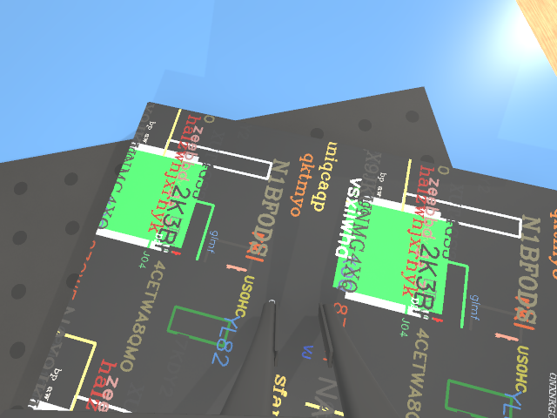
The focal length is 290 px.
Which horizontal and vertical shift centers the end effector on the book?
Adjust 0.002 metres right and 0.025 metres up.
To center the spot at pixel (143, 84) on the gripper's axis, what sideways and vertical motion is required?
Go 0.092 metres left and 0.103 metres up.
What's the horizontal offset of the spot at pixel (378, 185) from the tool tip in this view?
0.041 metres right to line up with the spot at pixel (378, 185).
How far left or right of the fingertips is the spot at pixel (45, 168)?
Estimate: 0.141 metres left.
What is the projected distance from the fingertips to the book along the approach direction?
0.017 metres forward.
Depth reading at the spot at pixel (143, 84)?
Roughly 0.174 metres.
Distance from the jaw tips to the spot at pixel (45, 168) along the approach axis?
The spot at pixel (45, 168): 0.050 metres.
